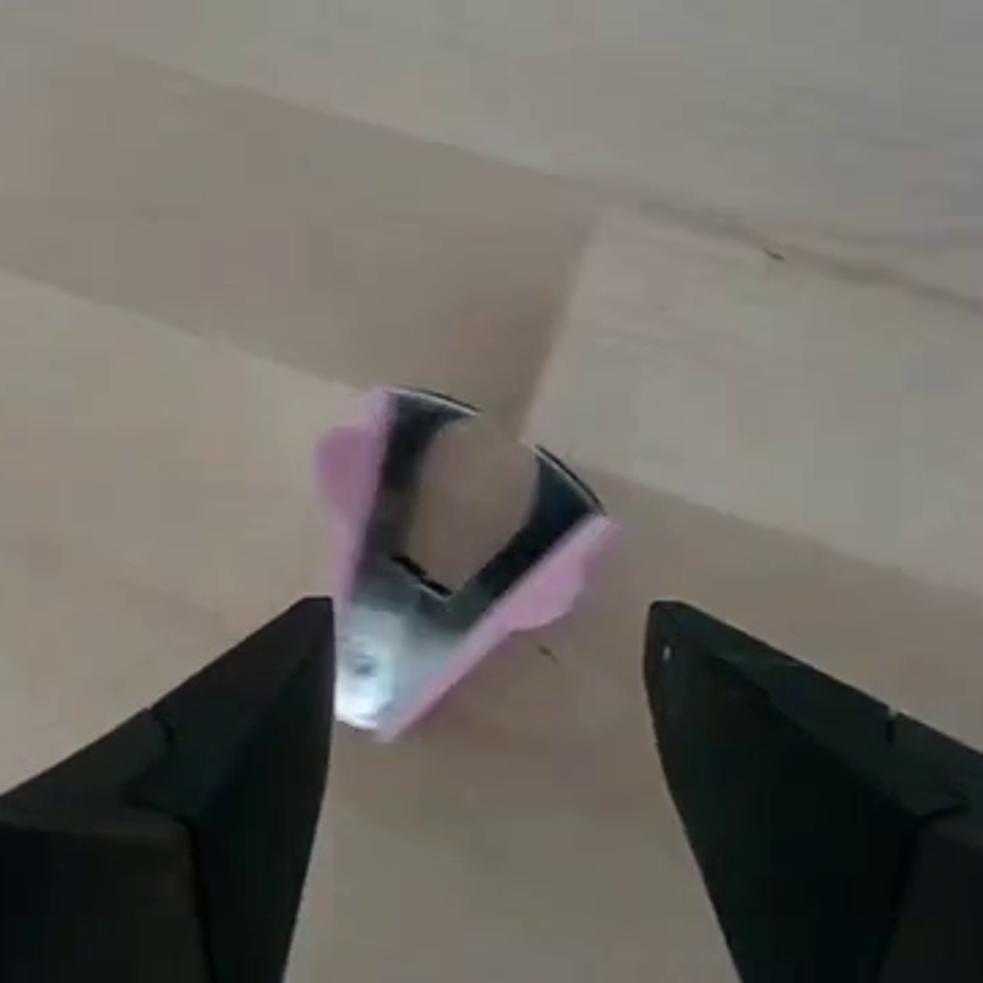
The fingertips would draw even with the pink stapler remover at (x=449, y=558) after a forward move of 4 cm.
